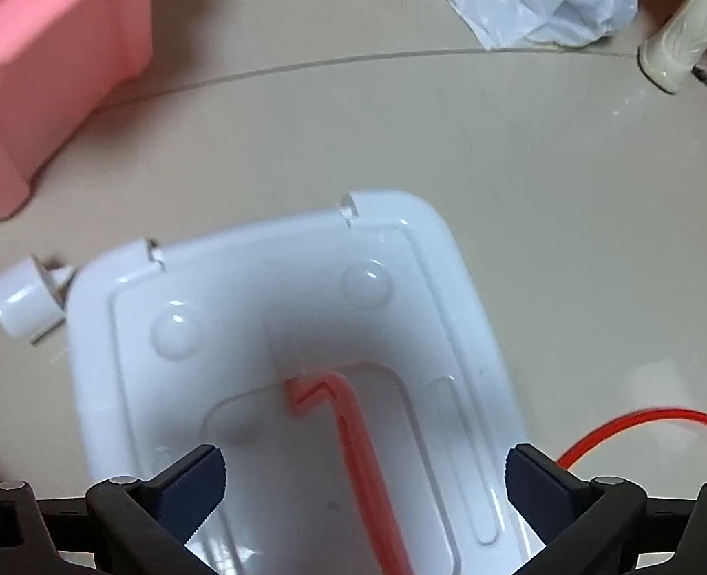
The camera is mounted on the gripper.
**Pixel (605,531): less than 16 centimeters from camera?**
yes

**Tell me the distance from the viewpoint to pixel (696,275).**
30.5 centimeters

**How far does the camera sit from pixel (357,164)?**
28.2 centimeters

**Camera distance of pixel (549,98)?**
33.2 centimeters

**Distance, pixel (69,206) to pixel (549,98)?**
31.6 centimeters

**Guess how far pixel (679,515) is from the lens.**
7.2 centimeters

